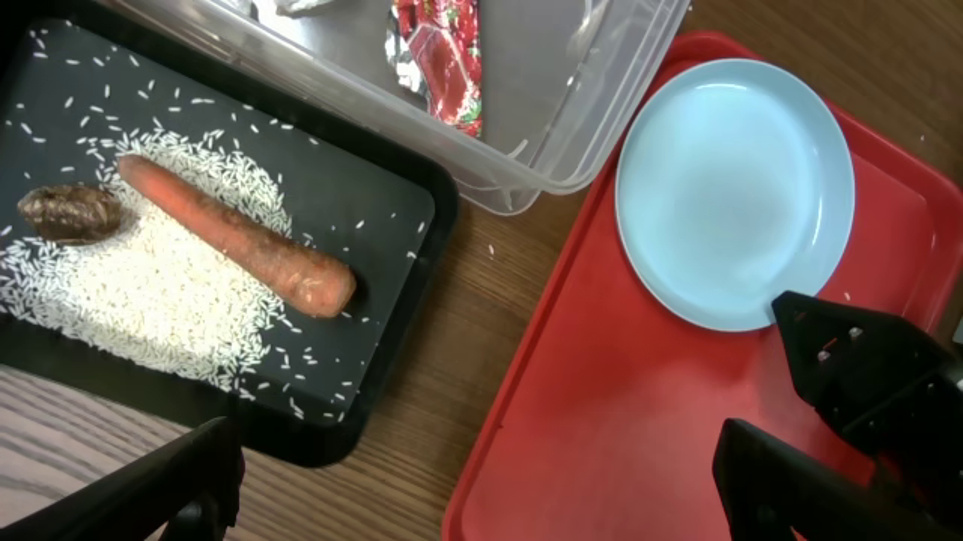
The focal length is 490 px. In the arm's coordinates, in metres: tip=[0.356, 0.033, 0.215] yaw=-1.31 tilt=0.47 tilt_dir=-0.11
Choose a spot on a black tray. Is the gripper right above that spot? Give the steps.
Black tray: at (394, 325)
Going straight down, the gripper lands at: (418, 315)
Error right in the picture ≈ -0.016 m
Error up in the picture ≈ -0.004 m
Picture right, in the arm's axes = (cos(yaw), sin(yaw)) = (cos(-1.31), sin(-1.31)) = (0.258, -0.966)
Picture up, in the arm's axes = (-sin(yaw), cos(yaw)) = (0.966, 0.258)
Move = error right × picture right + error up × picture up = -0.016 × (0.258, -0.966) + (-0.004) × (0.966, 0.258) = (-0.008, 0.014) m
Goal = tip + move = (0.356, 0.033) + (-0.008, 0.014) = (0.348, 0.047) m
Distance to move = √((-0.008)² + 0.014²) = 0.016 m
Lined up (within 0.02 m)? 0.016 < 0.02, so yes
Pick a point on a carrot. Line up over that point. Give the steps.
Carrot: at (241, 239)
Going straight down, the gripper lands at: (418, 315)
Error right in the picture ≈ -0.099 m
Error up in the picture ≈ 0.047 m
Picture right, in the arm's axes = (cos(yaw), sin(yaw)) = (cos(-1.31), sin(-1.31)) = (0.258, -0.966)
Picture up, in the arm's axes = (-sin(yaw), cos(yaw)) = (0.966, 0.258)
Move = error right × picture right + error up × picture up = -0.099 × (0.258, -0.966) + 0.047 × (0.966, 0.258) = (0.020, 0.108) m
Goal = tip + move = (0.356, 0.033) + (0.020, 0.108) = (0.376, 0.141) m
Distance to move = √(0.020² + 0.108²) = 0.110 m
Lined up to begin with (within 0.02 m)? 0.110 ≥ 0.02, so no
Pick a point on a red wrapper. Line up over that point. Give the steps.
Red wrapper: at (444, 54)
Going straight down, the gripper lands at: (418, 315)
Error right in the picture ≈ 0.013 m
Error up in the picture ≈ 0.161 m
Picture right, in the arm's axes = (cos(yaw), sin(yaw)) = (cos(-1.31), sin(-1.31)) = (0.258, -0.966)
Picture up, in the arm's axes = (-sin(yaw), cos(yaw)) = (0.966, 0.258)
Move = error right × picture right + error up × picture up = 0.013 × (0.258, -0.966) + 0.161 × (0.966, 0.258) = (0.159, 0.029) m
Goal = tip + move = (0.356, 0.033) + (0.159, 0.029) = (0.515, 0.062) m
Distance to move = √(0.159² + 0.029²) = 0.162 m
Lined up to begin with (within 0.02 m)? 0.162 ≥ 0.02, so no
